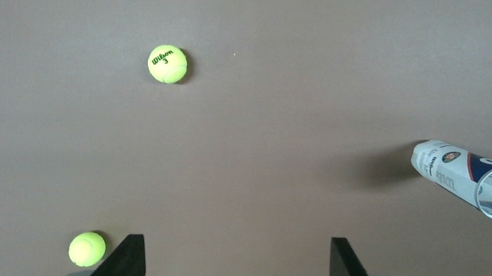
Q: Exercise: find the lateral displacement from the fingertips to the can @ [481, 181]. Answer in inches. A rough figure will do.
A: 12 in to the right
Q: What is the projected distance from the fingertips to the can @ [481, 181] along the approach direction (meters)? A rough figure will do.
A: Approx. 0.26 m
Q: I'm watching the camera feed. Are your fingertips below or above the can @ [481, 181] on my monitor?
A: Below
